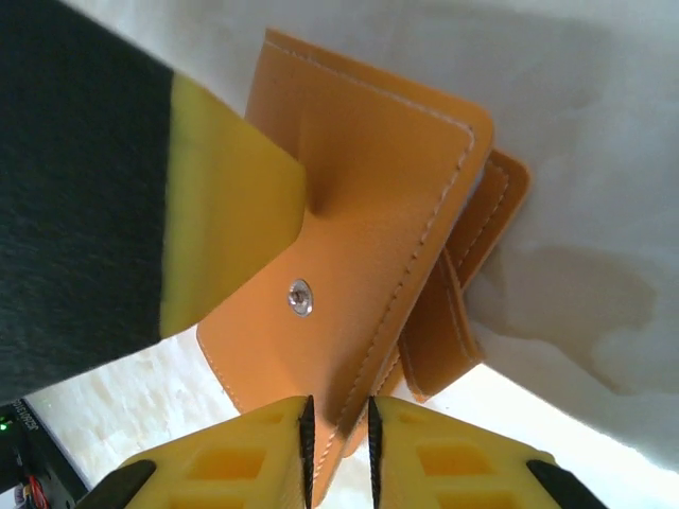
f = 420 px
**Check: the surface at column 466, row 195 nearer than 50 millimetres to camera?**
no

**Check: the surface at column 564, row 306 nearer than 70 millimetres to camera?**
no

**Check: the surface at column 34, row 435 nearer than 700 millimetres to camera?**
yes

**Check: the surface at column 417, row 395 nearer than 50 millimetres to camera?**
no

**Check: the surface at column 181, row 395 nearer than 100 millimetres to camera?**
no

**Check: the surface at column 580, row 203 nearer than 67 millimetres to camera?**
no

